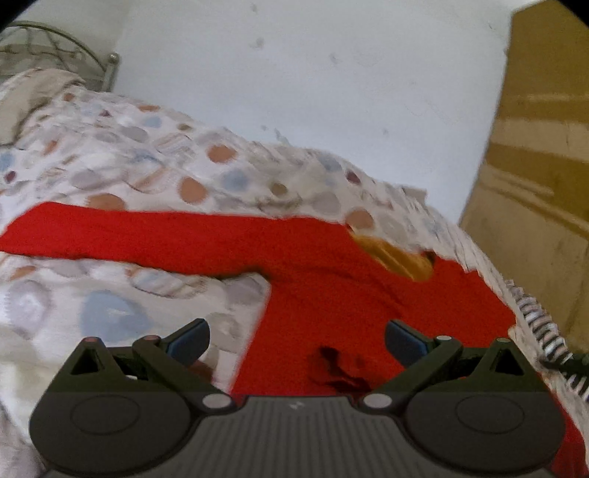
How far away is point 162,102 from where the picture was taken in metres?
1.307

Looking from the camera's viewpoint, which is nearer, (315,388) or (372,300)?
(315,388)

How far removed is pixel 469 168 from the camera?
4.267 feet

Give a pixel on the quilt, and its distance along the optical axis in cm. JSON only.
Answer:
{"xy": [146, 165], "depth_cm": 41.0}

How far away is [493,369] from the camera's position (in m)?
0.064

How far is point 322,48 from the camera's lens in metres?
1.167

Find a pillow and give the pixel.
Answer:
[24,99]

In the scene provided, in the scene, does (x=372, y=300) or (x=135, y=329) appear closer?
(x=135, y=329)

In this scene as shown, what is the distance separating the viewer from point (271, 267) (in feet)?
0.984

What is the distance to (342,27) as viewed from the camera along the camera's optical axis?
3.651ft

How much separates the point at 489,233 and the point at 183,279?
136.5 cm

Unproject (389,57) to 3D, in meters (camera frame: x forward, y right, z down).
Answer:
(1.149, 0.490, -0.964)

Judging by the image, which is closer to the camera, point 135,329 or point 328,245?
point 135,329

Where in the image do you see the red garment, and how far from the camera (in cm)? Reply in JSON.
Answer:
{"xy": [331, 280], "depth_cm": 30.2}

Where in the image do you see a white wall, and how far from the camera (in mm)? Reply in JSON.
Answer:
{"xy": [313, 80], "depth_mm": 1236}

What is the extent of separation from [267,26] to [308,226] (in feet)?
4.457

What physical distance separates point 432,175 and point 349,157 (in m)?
0.478

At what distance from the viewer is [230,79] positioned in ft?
4.114

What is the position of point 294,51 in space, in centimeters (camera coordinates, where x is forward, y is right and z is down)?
(118.4, -0.2, -97.4)

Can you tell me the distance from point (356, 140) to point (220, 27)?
0.997 m

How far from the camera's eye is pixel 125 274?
22.7 cm
